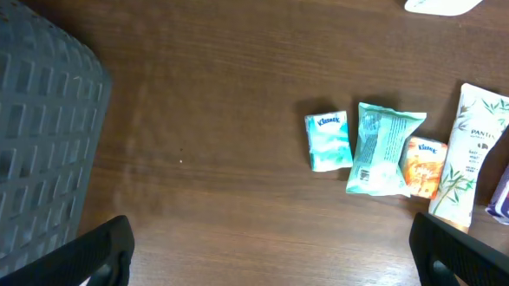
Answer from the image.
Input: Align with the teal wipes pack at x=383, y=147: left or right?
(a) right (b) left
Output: a
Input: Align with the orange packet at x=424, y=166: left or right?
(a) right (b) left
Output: a
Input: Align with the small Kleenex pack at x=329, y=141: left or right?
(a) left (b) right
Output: b
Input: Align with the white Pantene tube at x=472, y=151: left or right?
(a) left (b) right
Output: b
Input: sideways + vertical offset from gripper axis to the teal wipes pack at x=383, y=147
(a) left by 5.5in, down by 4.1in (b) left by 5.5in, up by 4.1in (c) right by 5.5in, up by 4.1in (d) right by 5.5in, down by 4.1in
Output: d
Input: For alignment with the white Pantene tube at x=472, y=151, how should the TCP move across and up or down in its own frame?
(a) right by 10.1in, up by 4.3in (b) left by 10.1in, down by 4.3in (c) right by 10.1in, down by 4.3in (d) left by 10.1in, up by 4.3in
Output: c
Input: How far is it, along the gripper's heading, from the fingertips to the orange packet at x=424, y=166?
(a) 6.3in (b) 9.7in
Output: b
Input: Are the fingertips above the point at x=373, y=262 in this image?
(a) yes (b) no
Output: a
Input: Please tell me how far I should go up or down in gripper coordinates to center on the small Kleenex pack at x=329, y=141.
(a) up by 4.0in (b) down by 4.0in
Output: b
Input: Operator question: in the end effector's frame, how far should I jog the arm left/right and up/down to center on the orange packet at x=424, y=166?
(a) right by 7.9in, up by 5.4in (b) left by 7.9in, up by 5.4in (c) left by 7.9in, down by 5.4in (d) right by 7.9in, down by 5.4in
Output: d
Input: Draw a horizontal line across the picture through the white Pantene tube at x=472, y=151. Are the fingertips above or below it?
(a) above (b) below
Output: b
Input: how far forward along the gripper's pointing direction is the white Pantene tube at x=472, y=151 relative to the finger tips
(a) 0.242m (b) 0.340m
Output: a
